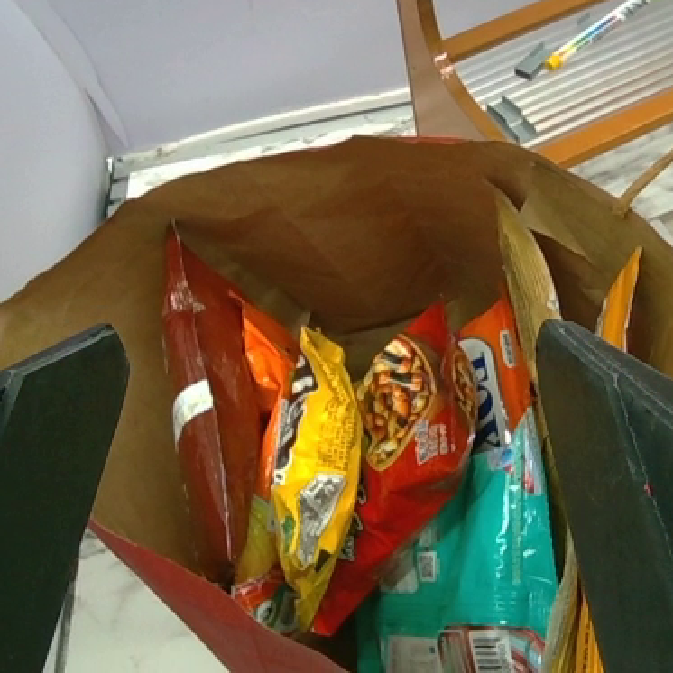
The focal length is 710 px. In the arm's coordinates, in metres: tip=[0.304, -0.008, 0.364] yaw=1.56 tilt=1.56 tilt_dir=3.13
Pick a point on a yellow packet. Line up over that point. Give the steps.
Yellow packet: at (318, 439)
Going straight down, the gripper lands at: (423, 580)
Offset right in the picture ≈ -0.039 m
Offset up in the picture ≈ 0.048 m
Picture right, in the arm's axes = (cos(yaw), sin(yaw)) = (cos(1.56), sin(1.56)) = (0.011, 1.000)
Picture up, in the arm's axes = (-sin(yaw), cos(yaw)) = (-1.000, 0.011)
Move = offset right × picture right + offset up × picture up = -0.039 × (0.011, 1.000) + 0.048 × (-1.000, 0.011) = (-0.048, -0.038) m
Goal = tip + move = (0.304, -0.008) + (-0.048, -0.038) = (0.256, -0.046) m
Length of the move = √((-0.048)² + (-0.038)²) = 0.061 m
Lined up to begin with (within 0.02 m)? 0.061 ≥ 0.02, so no
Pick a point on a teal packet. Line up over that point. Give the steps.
Teal packet: at (462, 601)
Going straight down, the gripper lands at: (423, 580)
Offset right in the picture ≈ 0.017 m
Offset up in the picture ≈ -0.018 m
Picture right, in the arm's axes = (cos(yaw), sin(yaw)) = (cos(1.56), sin(1.56)) = (0.011, 1.000)
Picture up, in the arm's axes = (-sin(yaw), cos(yaw)) = (-1.000, 0.011)
Move = offset right × picture right + offset up × picture up = 0.017 × (0.011, 1.000) + (-0.018) × (-1.000, 0.011) = (0.018, 0.017) m
Goal = tip + move = (0.304, -0.008) + (0.018, 0.017) = (0.322, 0.009) m
Length of the move = √(0.018² + 0.017²) = 0.025 m
Lined up to begin with (within 0.02 m)? 0.025 ≥ 0.02, so no
